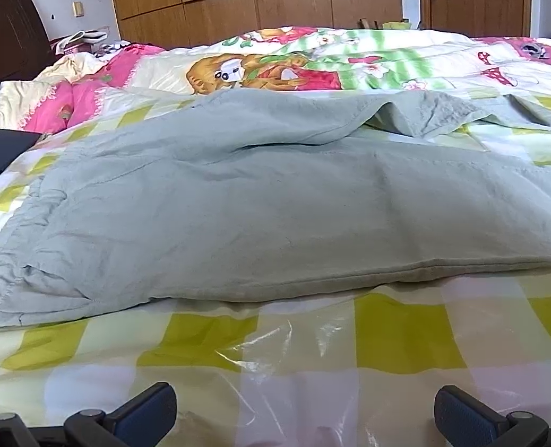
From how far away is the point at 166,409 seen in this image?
12.0cm

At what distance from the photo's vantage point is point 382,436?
13.6 cm

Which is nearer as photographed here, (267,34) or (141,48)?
(267,34)

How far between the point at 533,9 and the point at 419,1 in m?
0.949

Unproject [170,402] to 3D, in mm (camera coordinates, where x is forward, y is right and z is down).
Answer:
(124, -38, 61)

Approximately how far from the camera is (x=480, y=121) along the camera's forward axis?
17.39 inches

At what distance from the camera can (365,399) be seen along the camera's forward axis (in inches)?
6.01

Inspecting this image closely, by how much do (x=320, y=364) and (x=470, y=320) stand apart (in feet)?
0.294

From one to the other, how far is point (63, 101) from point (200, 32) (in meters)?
1.603

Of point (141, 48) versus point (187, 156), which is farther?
point (141, 48)

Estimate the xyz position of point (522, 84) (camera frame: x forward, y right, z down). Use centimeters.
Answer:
(61.2, 45.5, -28.9)

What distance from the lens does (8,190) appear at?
44.2 centimetres

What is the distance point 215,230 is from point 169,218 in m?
0.050

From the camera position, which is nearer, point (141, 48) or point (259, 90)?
point (259, 90)

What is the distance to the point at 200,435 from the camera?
14.9 centimetres

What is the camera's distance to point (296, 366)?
17.4 centimetres

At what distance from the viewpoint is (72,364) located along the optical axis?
0.192 m

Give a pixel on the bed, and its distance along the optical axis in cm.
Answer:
(355, 341), 18.5 cm
